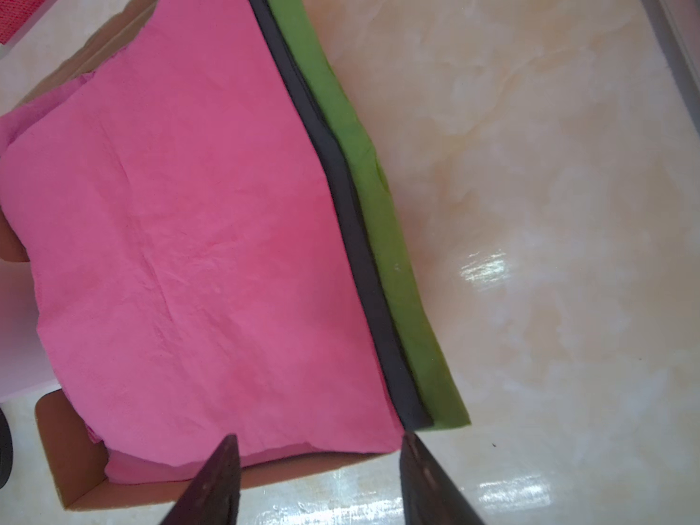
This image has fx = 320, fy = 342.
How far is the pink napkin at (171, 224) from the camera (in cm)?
14.1
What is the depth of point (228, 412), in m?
0.141
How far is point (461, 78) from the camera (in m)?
0.152
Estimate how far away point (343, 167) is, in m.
0.112
